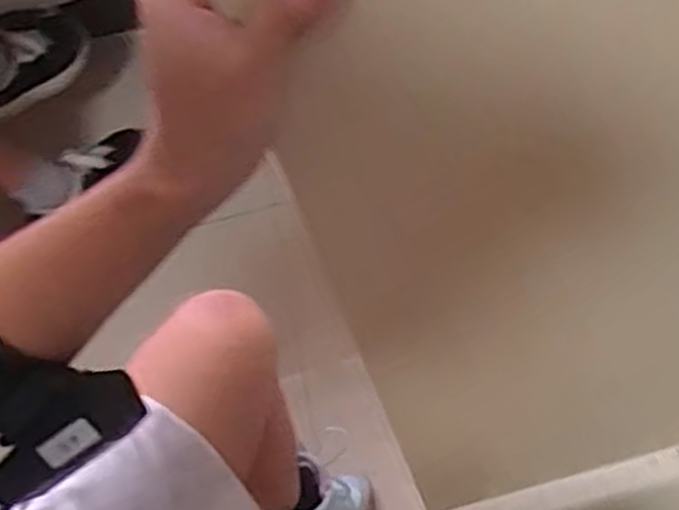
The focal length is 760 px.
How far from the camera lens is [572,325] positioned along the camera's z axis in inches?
31.73

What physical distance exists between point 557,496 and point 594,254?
437 millimetres

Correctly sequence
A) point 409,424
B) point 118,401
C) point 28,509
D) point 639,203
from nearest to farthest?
point 118,401 < point 28,509 < point 639,203 < point 409,424

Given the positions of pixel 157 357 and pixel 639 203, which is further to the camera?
pixel 639 203

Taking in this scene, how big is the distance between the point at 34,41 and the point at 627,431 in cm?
110.9

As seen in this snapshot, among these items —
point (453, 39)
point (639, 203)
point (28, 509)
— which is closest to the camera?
point (453, 39)

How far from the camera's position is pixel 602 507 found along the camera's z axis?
100.1 cm

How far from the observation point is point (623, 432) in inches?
36.81

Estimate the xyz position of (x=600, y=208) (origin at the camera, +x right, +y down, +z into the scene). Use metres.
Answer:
(0.238, -0.042, 0.661)

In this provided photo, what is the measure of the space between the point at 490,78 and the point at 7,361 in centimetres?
32.3

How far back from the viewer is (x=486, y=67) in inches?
19.31

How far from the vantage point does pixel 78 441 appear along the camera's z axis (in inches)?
14.60

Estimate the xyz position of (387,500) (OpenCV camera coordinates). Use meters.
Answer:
(0.074, 0.352, 1.113)

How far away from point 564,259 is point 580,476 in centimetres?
40.7

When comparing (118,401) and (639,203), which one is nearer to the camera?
(118,401)

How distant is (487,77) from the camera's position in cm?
49.8

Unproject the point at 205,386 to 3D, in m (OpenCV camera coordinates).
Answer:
(-0.094, 0.096, 0.595)

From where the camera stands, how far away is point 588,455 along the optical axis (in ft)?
3.149

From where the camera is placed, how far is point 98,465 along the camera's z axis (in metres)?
0.544

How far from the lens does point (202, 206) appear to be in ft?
1.225

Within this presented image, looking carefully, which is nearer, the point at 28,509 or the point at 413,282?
the point at 28,509

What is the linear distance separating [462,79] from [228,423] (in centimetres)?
31.3

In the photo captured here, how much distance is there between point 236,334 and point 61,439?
234mm
